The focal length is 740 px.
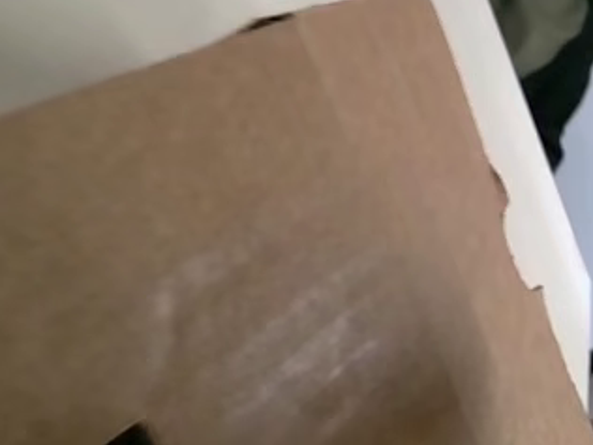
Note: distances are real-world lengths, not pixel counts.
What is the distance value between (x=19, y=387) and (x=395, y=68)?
0.239 ft

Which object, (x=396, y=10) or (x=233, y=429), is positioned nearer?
(x=233, y=429)

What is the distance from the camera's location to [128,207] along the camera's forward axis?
81 mm

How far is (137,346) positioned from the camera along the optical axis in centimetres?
7.8

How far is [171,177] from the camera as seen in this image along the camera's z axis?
8.4 centimetres

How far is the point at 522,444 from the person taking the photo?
123 millimetres

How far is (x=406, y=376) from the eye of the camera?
0.10 m

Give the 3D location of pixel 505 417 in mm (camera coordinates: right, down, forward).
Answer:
(35, 33, 120)

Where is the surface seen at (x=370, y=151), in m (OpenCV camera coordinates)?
(0.011, -0.010, 0.106)

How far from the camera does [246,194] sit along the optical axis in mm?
89

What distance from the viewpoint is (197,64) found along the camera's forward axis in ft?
0.29

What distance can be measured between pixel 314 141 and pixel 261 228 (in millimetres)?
15

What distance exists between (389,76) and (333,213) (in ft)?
0.10

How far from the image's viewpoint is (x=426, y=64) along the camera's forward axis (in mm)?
130

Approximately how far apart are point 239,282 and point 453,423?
43mm

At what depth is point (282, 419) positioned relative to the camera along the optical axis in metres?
0.09

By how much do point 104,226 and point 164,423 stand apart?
0.84 inches

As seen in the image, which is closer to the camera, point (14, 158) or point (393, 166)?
point (14, 158)

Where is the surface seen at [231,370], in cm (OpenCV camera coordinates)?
(-0.7, 1.7, 8.4)

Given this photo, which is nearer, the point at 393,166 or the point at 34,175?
the point at 34,175

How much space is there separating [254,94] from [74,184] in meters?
0.03
